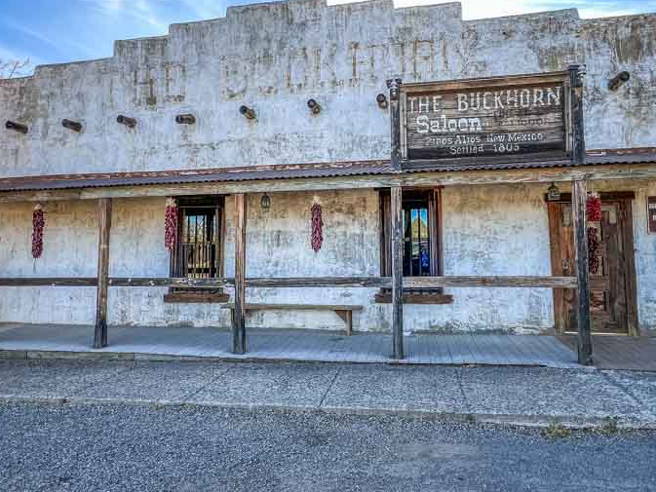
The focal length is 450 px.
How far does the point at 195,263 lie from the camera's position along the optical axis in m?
8.89

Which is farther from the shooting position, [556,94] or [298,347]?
[298,347]

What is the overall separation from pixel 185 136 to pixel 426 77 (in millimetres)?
4857

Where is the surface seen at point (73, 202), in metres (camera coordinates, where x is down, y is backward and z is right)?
(-0.91, -9.31, -5.19)

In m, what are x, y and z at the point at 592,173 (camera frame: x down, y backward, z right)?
(-0.94, -5.68, 3.42)

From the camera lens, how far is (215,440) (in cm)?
393

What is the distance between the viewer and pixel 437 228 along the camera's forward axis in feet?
26.3

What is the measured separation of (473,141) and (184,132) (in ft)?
19.1

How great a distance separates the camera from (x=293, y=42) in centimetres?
876

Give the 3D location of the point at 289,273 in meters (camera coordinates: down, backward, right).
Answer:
(0.50, -8.44, -0.72)

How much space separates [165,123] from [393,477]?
8209 mm

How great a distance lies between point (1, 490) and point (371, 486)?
2.55 metres

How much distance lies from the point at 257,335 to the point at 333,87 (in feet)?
15.9

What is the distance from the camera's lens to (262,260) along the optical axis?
8577 mm

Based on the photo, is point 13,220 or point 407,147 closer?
point 407,147

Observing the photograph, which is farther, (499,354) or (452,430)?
(499,354)

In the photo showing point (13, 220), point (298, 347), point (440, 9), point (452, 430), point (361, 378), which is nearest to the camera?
point (452, 430)

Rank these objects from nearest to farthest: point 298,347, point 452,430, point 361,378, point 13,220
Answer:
point 452,430, point 361,378, point 298,347, point 13,220

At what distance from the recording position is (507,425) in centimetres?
411

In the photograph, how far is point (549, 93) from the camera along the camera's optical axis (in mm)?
5883

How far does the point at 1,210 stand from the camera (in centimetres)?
969

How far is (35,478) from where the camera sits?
3.32 meters

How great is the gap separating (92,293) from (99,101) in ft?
13.1
